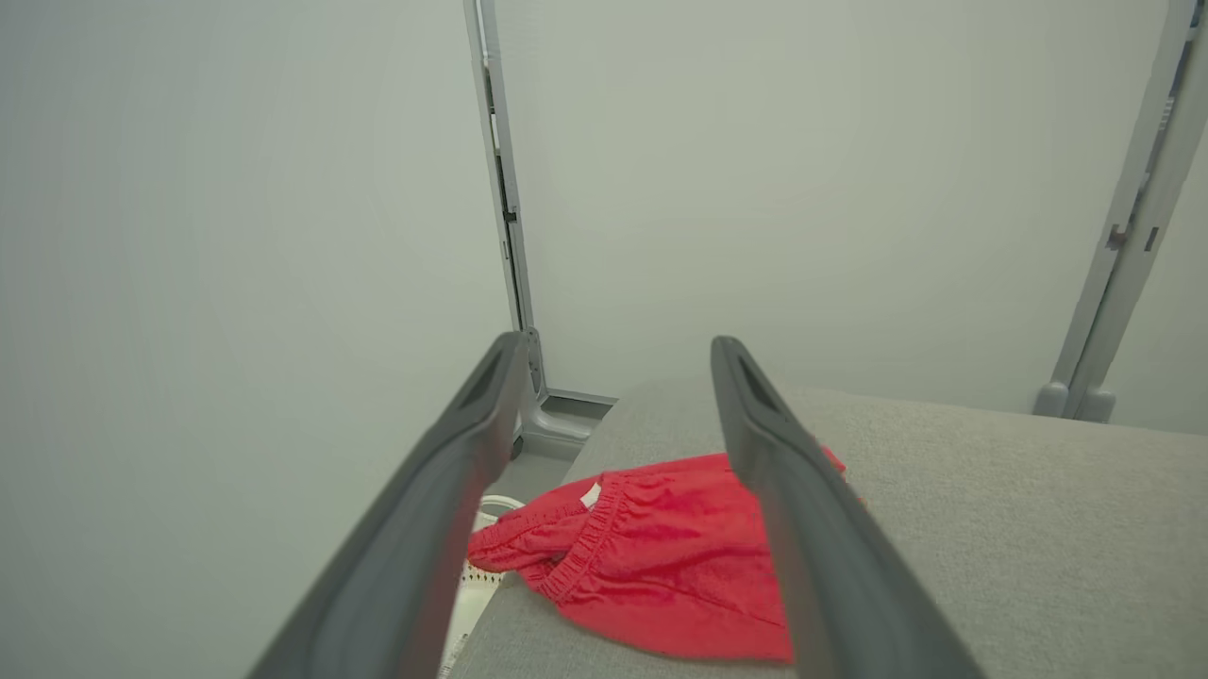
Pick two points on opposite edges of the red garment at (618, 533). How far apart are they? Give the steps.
Actual size ≈ 12.5 cm
Edge pixels: (608, 472), (637, 647)
Size in the image = √((637 - 608)² + (647 - 472)²) = 177 px
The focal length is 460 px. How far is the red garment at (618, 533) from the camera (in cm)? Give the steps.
Depth = focal length × actual size / size in the image = 460 × 12.5 / 177 = 32.5 cm
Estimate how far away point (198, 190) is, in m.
0.375
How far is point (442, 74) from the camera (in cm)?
64.9
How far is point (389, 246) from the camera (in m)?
0.586
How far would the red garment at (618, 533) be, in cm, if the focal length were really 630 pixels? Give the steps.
Depth = focal length × actual size / size in the image = 630 × 12.5 / 177 = 44.5 cm
